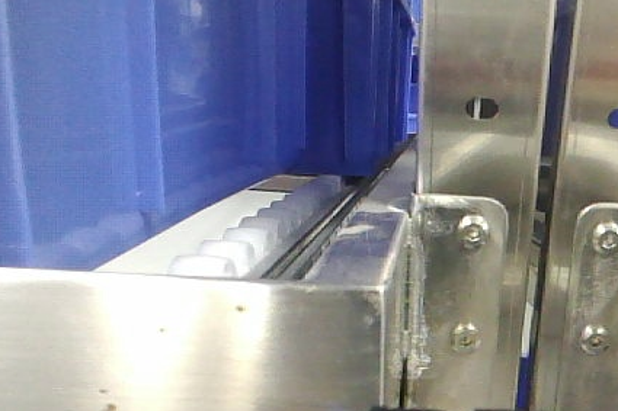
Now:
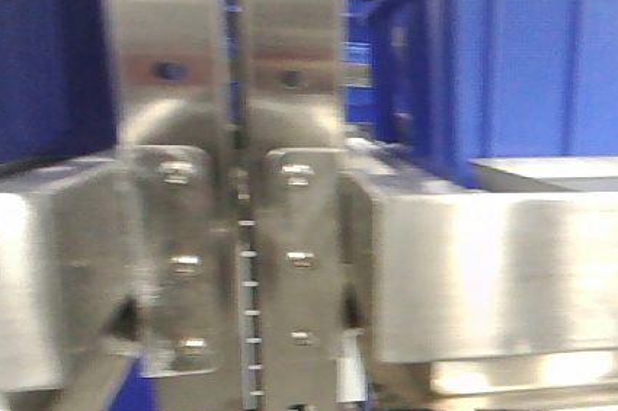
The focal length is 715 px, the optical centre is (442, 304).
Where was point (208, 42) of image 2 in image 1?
[534, 76]
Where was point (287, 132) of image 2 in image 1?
[606, 183]
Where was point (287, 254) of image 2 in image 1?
[583, 331]
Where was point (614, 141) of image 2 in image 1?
out of view
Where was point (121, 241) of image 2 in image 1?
[405, 310]
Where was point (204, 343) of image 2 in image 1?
out of view
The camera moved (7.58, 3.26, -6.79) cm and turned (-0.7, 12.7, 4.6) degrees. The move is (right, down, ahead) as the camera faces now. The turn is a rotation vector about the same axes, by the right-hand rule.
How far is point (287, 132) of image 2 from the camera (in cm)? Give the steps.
Match in image 1: (606, 183)
Lens distortion: small
Without the rotation = (606, 183) rotated by (0.7, -12.7, -4.6) degrees = (435, 171)
Parallax in x = 435 - 287 = 148 px
Pixels from centre = 435 - 442 = -7 px
Depth = (focal length * move right - pixels from centre * move ahead) / parallax = (715 * 7.58 - (-7) * (-6.79)) / 148 = (5419.7 - 47.53) / 148 = 5372.17 / 148 = 36.3 cm
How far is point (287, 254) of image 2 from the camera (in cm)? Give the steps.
Match in image 1: (583, 331)
Lens distortion: small
Without the rotation = (583, 331) rotated by (0.7, -12.7, -4.6) degrees = (424, 317)
Parallax in x = 424 - 287 = 137 px
Pixels from centre = 424 - 442 = -18 px
Depth = (focal length * move right - pixels from centre * move ahead) / parallax = (715 * 7.58 - (-18) * (-6.79)) / 137 = (5419.7 - 122.22) / 137 = 5297.48 / 137 = 38.7 cm
